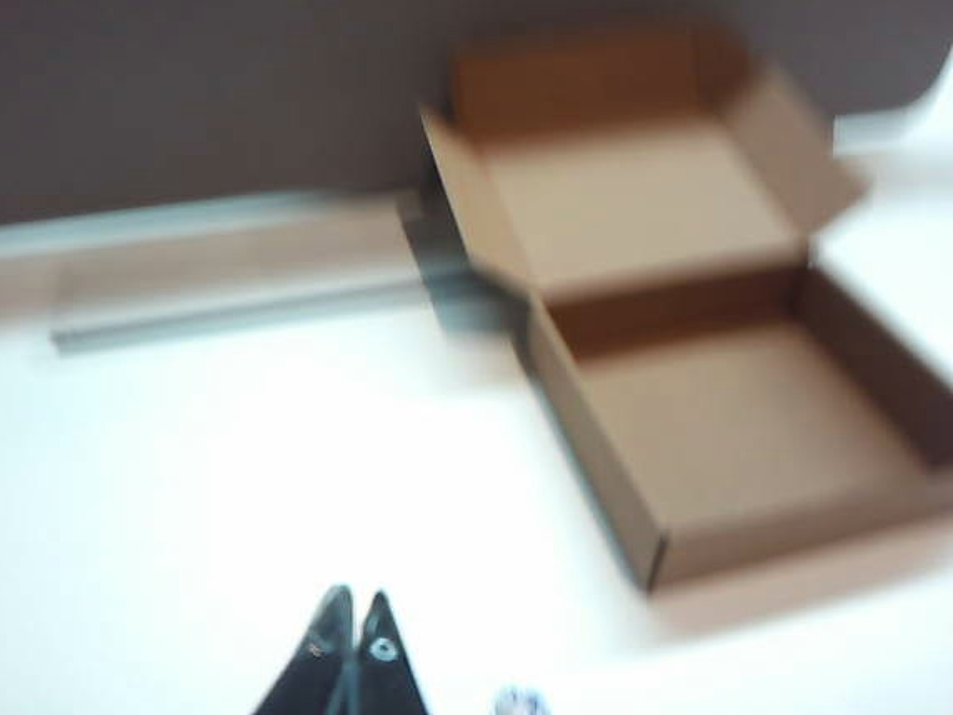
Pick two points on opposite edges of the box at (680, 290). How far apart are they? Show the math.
True span ≈ 22.8 cm
Edge pixels: (533, 358), (821, 226)
Span in pixels = √((821 − 533)² + (358 − 226)²) = 317 px
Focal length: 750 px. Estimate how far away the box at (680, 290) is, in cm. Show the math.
Depth = focal length × true span ÷ span in pixels = 750 × 22.8 ÷ 317 = 53.9 cm
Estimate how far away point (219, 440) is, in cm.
48.9
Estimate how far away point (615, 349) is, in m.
0.540
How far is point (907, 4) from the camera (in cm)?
65.8
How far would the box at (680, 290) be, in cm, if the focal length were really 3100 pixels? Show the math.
Depth = focal length × true span ÷ span in pixels = 3100 × 22.8 ÷ 317 = 223.0 cm
